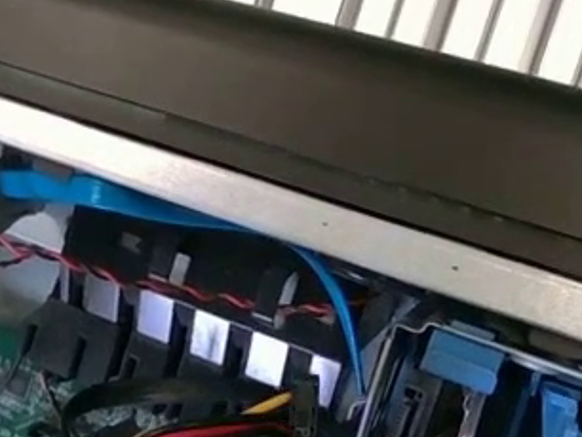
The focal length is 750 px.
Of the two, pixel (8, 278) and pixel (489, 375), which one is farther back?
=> Pixel (8, 278).
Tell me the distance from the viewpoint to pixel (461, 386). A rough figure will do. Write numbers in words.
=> Seventeen centimetres.
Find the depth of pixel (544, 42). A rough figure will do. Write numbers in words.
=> Thirty-two centimetres.
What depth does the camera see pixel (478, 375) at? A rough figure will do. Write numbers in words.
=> Sixteen centimetres.
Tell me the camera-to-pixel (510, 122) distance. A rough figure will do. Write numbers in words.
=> Fifteen centimetres.
